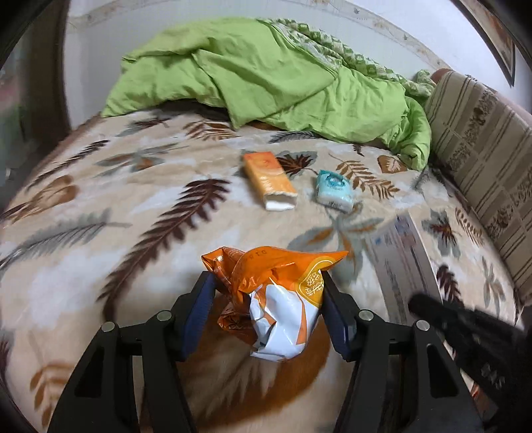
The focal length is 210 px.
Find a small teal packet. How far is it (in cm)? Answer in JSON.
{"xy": [333, 191], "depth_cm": 27.6}
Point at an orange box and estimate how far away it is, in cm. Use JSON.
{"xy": [268, 184], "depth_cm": 25.6}
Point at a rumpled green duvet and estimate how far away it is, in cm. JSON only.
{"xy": [266, 80], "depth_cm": 38.8}
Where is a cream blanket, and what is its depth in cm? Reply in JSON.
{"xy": [116, 233], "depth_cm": 18.5}
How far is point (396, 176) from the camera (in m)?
0.42
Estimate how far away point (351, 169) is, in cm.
39.3
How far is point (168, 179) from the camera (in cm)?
26.4
